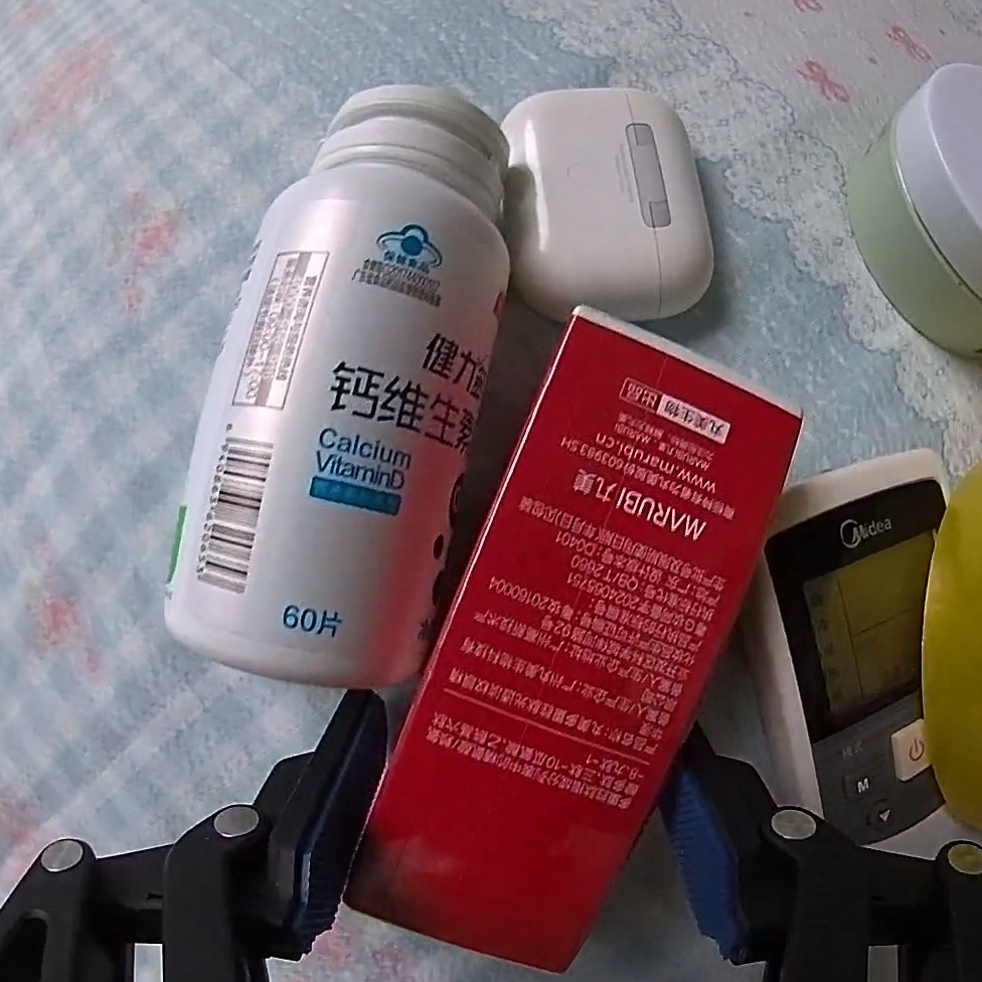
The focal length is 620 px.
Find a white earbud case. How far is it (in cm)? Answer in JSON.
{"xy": [607, 203], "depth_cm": 11.0}
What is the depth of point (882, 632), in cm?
11.1
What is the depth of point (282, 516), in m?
0.08
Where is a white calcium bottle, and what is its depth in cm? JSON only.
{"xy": [337, 416], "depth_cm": 8.5}
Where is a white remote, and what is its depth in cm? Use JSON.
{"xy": [860, 637], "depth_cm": 11.1}
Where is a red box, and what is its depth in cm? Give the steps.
Pixel: (588, 637)
Edges: (452, 602), (699, 703)
Span in pixels = sqrt((699 - 452)**2 + (703 - 602)**2) = 267 px
True span ~ 4.0 cm
Distance from the camera = focal length * true span / span in pixels = 620 * 4.0 / 267 = 9.3 cm
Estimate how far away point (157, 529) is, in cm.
12.8
